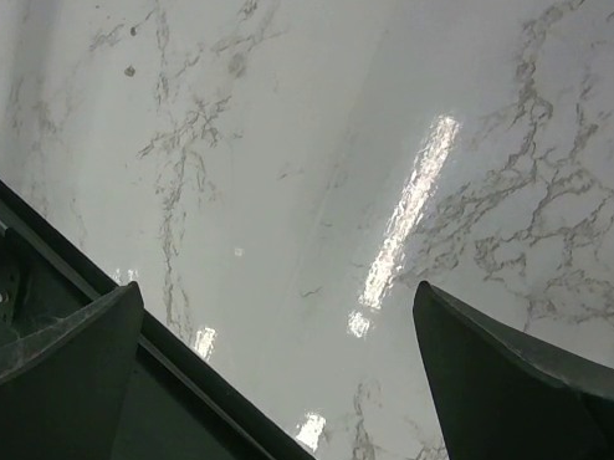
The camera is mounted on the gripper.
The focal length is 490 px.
depth of the point at (325, 32) (cm) = 23
real distance the point at (210, 388) to the point at (352, 286) (cm) = 12
direct distance the point at (78, 113)–the point at (49, 100) (cm) = 4
distance from camera to the point at (375, 246) (cm) = 23
the point at (49, 100) camera depth (cm) = 37
